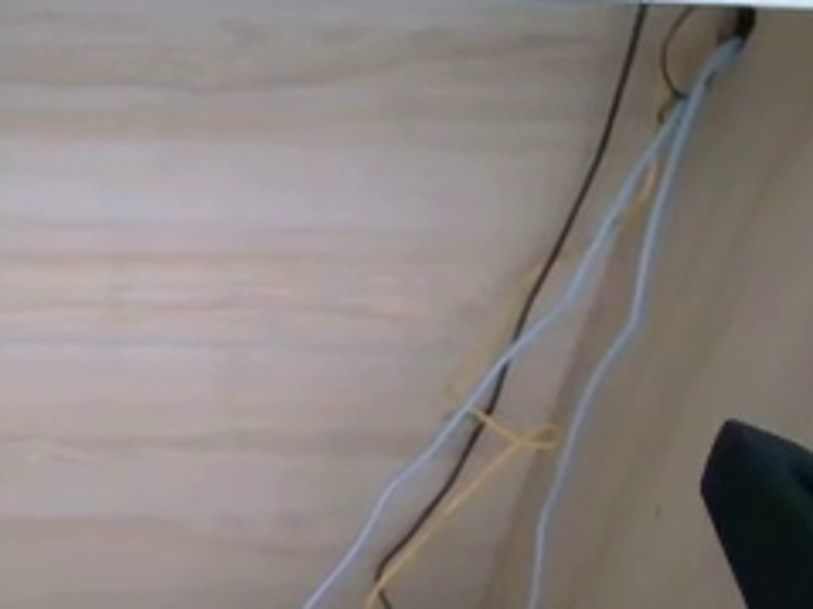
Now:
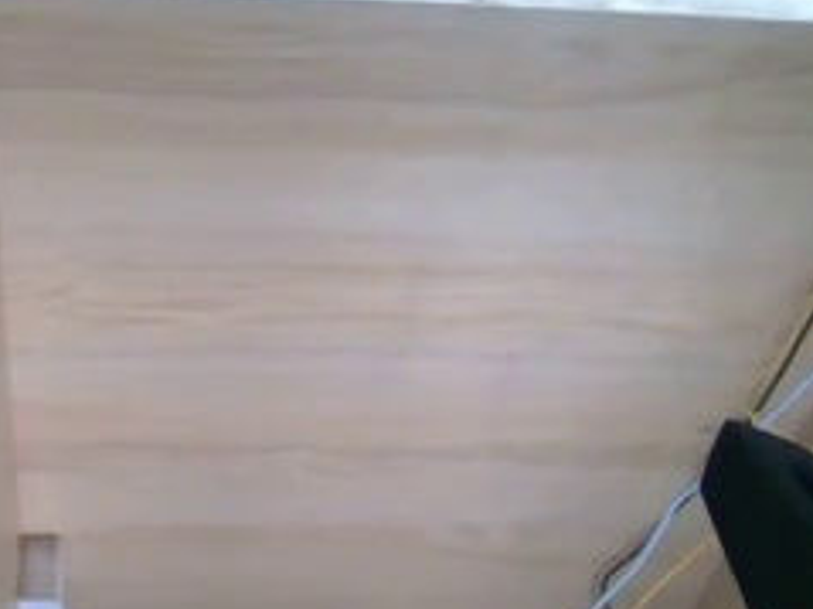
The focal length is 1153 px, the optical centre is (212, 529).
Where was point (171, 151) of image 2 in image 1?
out of view
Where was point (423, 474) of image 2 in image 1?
[171, 462]
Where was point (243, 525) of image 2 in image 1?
out of view
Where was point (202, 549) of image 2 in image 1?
out of view
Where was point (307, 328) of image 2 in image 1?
[18, 314]
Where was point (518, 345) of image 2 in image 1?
[238, 331]
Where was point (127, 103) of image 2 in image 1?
out of view
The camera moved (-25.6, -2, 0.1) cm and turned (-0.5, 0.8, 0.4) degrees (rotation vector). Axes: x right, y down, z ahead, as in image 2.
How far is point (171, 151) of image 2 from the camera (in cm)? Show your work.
Same point in image 1: out of view, so can't triangulate
Estimated depth ≈ 82.3 cm
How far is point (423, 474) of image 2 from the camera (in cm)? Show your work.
Same point in image 1: (171, 462)
Lens distortion: small
Without the rotation = (171, 462) rotated by (0.5, -0.8, -0.4) degrees = (154, 452)
Parallax in x = 154 − 423 = -269 px
Pixels from centre = 154 − 212 = -58 px
Depth = (focal length × move right − pixels from centre × move ahead) / parallax = (1153 × (-25.6) − (-58) × 0.1) / (-269) = (-29516.8 − (-5.8)) / (-269) = -29511 / (-269) = 109.7 cm
